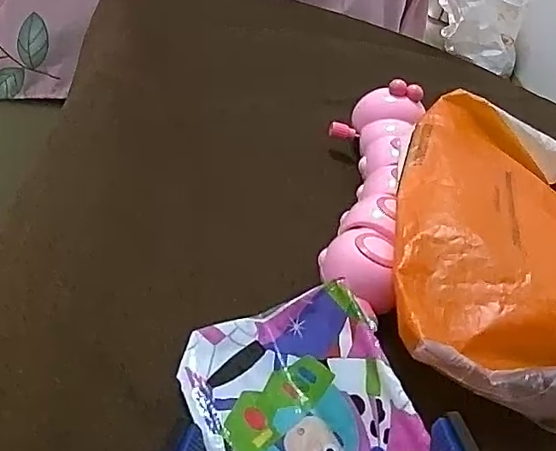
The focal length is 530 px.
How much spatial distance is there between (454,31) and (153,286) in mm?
1828

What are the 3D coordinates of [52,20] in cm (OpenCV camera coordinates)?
(-24.9, -23.5, 51.4)

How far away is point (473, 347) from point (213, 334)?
0.243 ft

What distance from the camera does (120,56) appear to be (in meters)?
0.265

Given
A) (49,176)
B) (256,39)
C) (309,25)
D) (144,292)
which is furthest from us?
(309,25)

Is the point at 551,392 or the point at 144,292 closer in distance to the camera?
the point at 551,392

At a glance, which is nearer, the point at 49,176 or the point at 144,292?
the point at 144,292

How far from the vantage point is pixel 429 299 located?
0.493ft

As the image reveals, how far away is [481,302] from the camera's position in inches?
5.77

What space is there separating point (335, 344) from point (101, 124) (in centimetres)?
14.3

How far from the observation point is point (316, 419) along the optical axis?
12.7 centimetres

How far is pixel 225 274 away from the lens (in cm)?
17.5

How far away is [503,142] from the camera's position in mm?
227

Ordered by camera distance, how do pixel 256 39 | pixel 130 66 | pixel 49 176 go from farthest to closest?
pixel 256 39, pixel 130 66, pixel 49 176

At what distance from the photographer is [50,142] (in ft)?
0.658

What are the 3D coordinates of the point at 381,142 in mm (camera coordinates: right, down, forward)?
(46, -38, 230)

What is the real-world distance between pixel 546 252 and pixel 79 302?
15.5 cm

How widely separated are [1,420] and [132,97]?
16.3cm

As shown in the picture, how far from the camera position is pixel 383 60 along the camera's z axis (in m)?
0.367

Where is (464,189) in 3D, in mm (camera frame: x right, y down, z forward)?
(68, -14, 184)

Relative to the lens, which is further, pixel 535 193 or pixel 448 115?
pixel 448 115

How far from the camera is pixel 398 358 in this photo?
0.170 meters

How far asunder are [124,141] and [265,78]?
0.349ft
